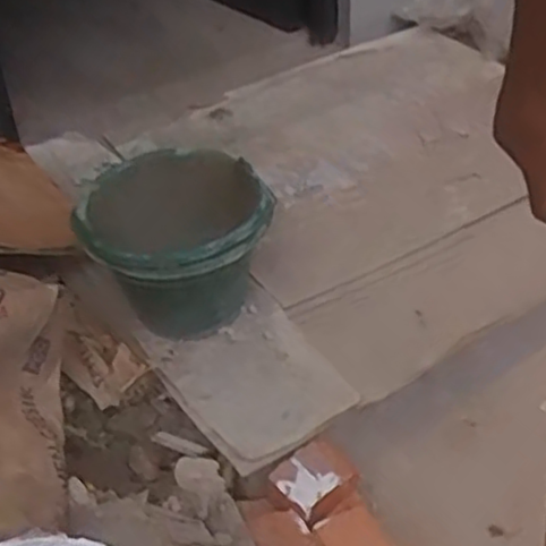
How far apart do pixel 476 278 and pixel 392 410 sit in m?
0.245

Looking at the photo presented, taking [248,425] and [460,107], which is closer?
[248,425]

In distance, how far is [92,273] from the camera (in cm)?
135.3

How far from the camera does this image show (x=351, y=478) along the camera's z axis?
1016mm

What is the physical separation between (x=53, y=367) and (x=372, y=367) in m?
0.437

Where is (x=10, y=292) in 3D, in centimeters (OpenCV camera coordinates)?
(-27.7, 2.1, 82.9)

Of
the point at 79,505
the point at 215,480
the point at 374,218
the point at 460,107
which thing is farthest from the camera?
the point at 460,107

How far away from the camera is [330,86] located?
1.760m

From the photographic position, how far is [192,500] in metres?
0.946

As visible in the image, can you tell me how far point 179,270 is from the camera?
103.2cm

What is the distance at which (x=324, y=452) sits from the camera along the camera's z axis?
1.029 m

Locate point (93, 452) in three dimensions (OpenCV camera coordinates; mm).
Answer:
(-221, 221, 964)

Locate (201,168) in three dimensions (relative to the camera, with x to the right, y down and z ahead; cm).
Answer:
(-10.8, -15.7, 120.2)

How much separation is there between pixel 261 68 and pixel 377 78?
0.258m

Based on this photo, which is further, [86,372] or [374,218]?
[374,218]

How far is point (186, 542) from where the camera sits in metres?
0.876

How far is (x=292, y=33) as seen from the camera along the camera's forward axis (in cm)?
187.3

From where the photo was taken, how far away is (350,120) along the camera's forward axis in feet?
5.448

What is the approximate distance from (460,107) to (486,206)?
36.3 cm

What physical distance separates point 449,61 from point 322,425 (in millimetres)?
1055

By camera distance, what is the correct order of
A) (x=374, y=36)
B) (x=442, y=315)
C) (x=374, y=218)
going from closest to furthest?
(x=442, y=315), (x=374, y=218), (x=374, y=36)

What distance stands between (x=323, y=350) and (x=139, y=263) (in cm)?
30.2

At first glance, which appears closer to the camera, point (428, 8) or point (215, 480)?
point (215, 480)
